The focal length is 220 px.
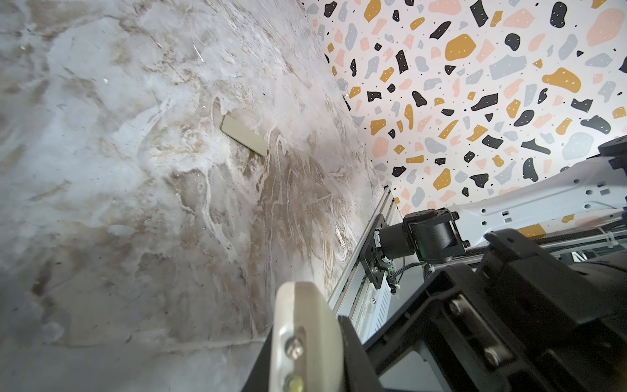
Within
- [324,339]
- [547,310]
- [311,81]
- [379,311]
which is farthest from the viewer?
[311,81]

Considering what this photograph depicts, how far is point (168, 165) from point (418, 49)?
699 mm

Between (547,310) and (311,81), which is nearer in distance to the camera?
(547,310)

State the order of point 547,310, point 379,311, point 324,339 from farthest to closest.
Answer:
point 379,311 > point 547,310 > point 324,339

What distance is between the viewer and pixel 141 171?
158 mm

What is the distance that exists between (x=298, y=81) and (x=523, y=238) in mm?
421

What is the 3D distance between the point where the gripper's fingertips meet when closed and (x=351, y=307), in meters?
0.250

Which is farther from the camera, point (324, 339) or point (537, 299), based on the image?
point (537, 299)

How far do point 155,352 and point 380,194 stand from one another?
0.601 m

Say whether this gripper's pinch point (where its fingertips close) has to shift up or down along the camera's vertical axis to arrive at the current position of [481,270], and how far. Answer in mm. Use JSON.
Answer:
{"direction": "up", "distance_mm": 19}

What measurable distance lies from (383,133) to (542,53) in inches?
14.86

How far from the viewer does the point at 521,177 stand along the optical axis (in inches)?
23.47

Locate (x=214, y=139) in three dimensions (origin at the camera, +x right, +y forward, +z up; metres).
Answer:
(-0.095, 0.219, 0.061)

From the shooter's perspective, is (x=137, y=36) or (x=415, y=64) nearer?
(x=137, y=36)

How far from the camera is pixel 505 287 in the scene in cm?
9.9

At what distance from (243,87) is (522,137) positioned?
2.305 ft

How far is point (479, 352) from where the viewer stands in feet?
0.312

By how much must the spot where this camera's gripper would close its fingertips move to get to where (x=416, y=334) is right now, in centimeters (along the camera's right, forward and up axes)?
(5.9, 2.6, -1.4)

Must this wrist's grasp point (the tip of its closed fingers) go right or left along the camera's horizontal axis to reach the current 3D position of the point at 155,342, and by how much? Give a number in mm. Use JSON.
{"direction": "left", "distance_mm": 93}

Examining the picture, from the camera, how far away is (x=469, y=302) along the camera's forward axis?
104 millimetres

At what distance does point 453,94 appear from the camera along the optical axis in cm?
60.1

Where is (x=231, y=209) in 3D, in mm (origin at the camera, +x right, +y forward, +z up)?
(-74, 209, -3)

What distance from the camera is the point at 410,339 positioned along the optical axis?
11.8cm

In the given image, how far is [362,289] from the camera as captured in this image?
1.187 ft

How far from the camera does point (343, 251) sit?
1.168 ft

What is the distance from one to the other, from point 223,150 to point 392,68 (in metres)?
0.617

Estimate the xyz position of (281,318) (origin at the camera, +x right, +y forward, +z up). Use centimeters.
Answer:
(-0.8, 6.6, -3.1)
